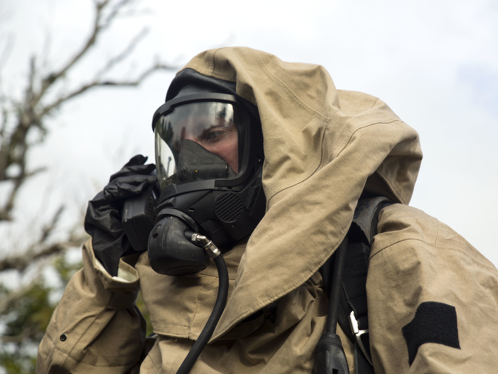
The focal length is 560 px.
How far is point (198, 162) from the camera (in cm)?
78.5
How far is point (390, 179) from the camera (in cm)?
75.0
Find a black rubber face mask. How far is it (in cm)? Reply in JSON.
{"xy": [206, 174], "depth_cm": 77.6}
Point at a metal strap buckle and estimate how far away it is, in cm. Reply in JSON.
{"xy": [359, 335], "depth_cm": 63.0}
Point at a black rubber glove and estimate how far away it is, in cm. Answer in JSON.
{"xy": [112, 210], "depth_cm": 86.4}
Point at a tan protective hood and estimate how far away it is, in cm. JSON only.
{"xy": [307, 168], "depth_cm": 70.8}
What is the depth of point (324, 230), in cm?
62.5
